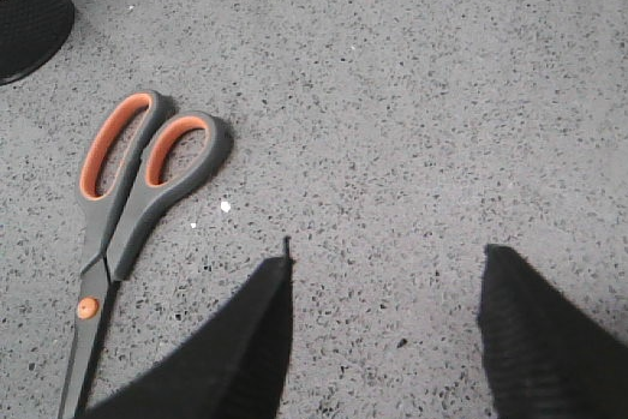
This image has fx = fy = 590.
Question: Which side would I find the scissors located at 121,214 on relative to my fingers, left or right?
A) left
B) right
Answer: A) left

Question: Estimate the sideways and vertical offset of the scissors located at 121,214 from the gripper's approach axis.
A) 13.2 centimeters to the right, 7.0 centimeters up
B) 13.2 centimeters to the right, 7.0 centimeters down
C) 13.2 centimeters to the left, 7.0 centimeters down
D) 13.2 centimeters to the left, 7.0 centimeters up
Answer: C) 13.2 centimeters to the left, 7.0 centimeters down

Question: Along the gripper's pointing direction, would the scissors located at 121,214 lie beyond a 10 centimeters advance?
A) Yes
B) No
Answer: A) Yes

